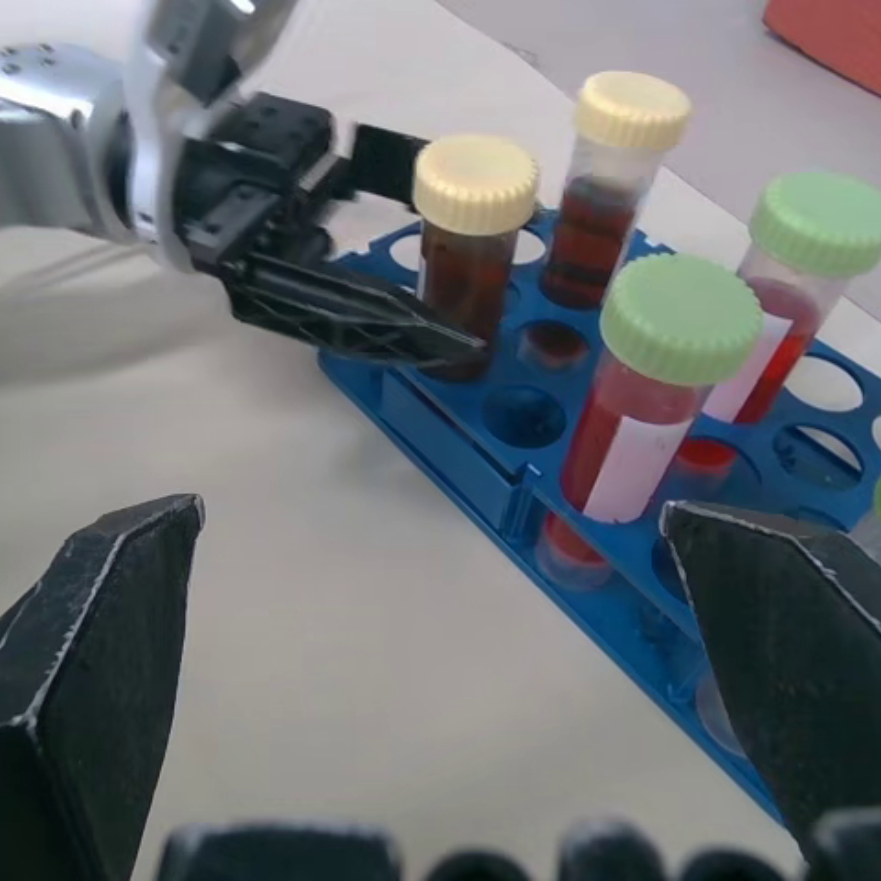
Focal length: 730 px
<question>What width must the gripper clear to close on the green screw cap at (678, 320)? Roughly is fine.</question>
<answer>Something like 3 cm.</answer>
